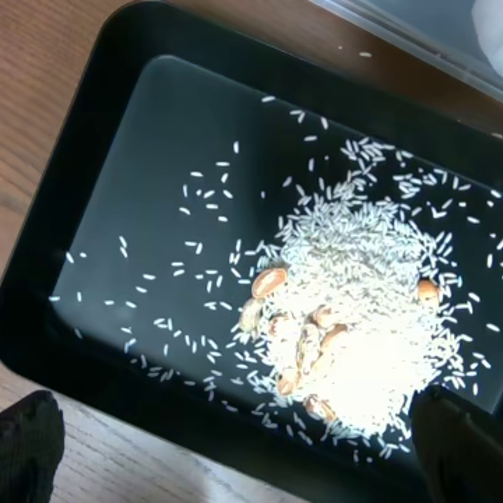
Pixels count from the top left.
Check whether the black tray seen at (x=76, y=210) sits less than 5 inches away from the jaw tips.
No

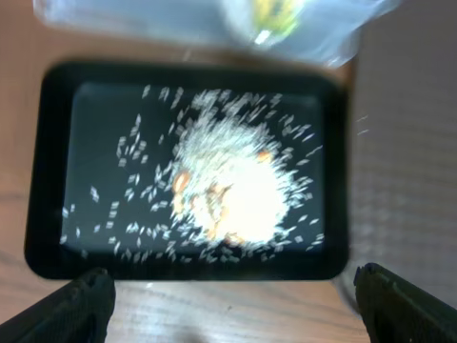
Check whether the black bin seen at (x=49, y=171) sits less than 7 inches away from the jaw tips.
No

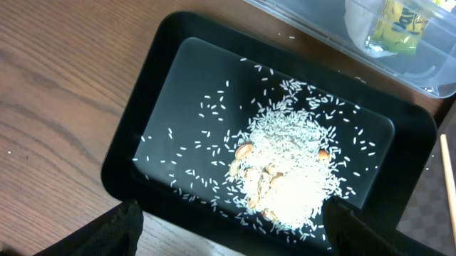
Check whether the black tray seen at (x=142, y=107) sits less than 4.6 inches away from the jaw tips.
No

